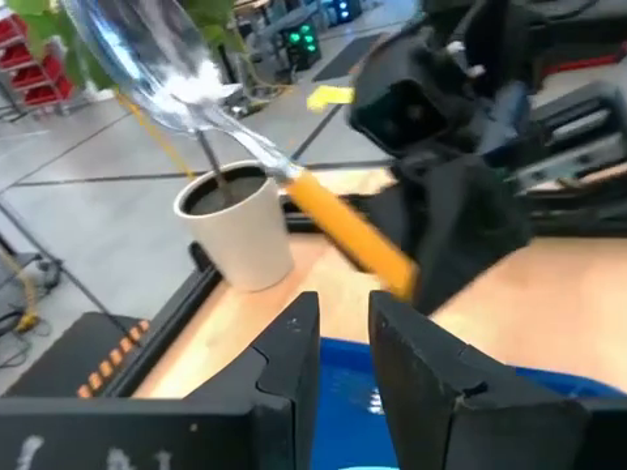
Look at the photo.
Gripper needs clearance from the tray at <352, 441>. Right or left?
left

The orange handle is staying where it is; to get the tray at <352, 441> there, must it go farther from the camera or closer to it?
closer

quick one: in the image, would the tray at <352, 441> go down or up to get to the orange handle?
up

